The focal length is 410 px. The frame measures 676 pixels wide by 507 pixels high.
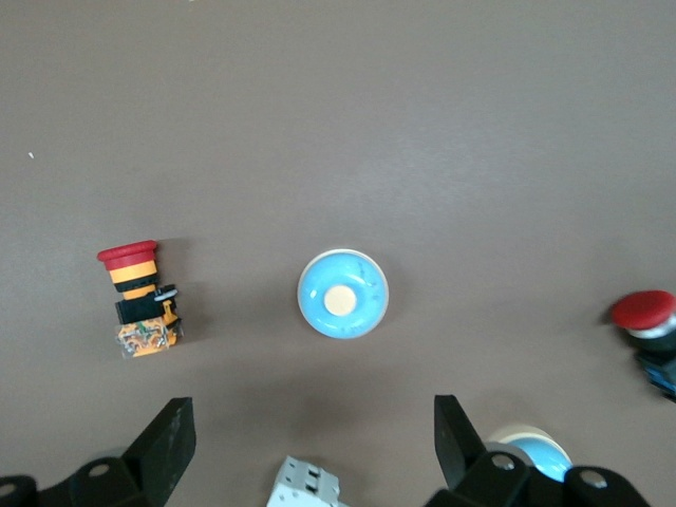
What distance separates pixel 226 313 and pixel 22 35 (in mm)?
253

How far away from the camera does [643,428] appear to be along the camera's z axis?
29.8 cm

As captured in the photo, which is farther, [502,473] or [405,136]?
[405,136]

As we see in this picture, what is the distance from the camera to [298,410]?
1.003 feet

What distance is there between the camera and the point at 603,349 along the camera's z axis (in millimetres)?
296

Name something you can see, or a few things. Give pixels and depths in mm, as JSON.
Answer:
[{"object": "blue bell", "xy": [343, 295], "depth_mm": 264}, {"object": "red-capped push button", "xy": [141, 299], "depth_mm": 278}]

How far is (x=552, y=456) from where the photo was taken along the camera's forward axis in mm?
274

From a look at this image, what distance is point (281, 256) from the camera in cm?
30.1

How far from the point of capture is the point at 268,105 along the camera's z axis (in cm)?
29.6

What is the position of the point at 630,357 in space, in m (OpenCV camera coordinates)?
(0.212, 0.075, 0.295)

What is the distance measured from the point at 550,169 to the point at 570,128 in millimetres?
32

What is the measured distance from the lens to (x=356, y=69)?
29.2 cm

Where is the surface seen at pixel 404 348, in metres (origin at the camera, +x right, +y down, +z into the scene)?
(0.047, 0.068, 0.301)

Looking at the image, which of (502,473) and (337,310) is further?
(337,310)

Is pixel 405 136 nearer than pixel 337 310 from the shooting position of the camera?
No

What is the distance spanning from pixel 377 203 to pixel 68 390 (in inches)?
10.83

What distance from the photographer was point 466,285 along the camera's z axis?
297 mm

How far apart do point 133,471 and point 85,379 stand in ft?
0.80
